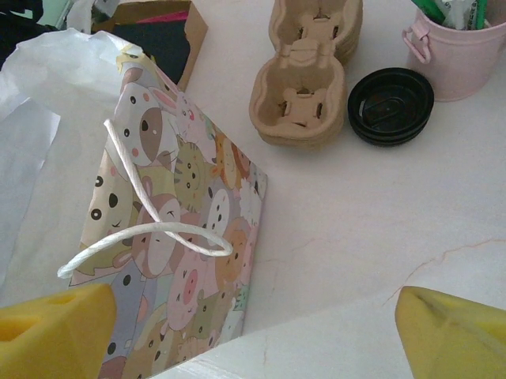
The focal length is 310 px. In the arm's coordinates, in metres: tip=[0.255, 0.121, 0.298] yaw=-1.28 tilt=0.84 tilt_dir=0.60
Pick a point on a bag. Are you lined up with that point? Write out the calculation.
Bag: pixel (182, 298)
Going straight down, the gripper lands at: (334, 295)
Gap right in the picture ~ -0.097 m
Gap up in the picture ~ -0.002 m
Picture right, in the arm's axes = (cos(yaw), sin(yaw)) = (cos(-1.28), sin(-1.28)) = (0.287, -0.958)
Picture up, in the arm's axes = (-sin(yaw), cos(yaw)) = (0.958, 0.287)
Move = gap right * picture right + gap up * picture up = -0.097 * (0.287, -0.958) + (-0.002) * (0.958, 0.287) = (-0.030, 0.092) m
New position = tip + move = (0.255, 0.121) + (-0.030, 0.092) = (0.225, 0.213) m
Distance to move = sqrt((-0.030)**2 + 0.092**2) = 0.097 m
Lined up (within 0.02 m)? 0.097 >= 0.02, so no
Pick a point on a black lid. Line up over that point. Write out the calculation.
Black lid: pixel (390, 103)
Going straight down, the gripper lands at: (334, 295)
Gap right in the picture ~ 0.084 m
Gap up in the picture ~ 0.217 m
Picture right, in the arm's axes = (cos(yaw), sin(yaw)) = (cos(-1.28), sin(-1.28)) = (0.287, -0.958)
Picture up, in the arm's axes = (-sin(yaw), cos(yaw)) = (0.958, 0.287)
Move = gap right * picture right + gap up * picture up = 0.084 * (0.287, -0.958) + 0.217 * (0.958, 0.287) = (0.232, -0.018) m
New position = tip + move = (0.255, 0.121) + (0.232, -0.018) = (0.487, 0.103) m
Distance to move = sqrt(0.232**2 + (-0.018)**2) = 0.233 m
Lined up before the move (within 0.02 m)? 0.233 >= 0.02, so no
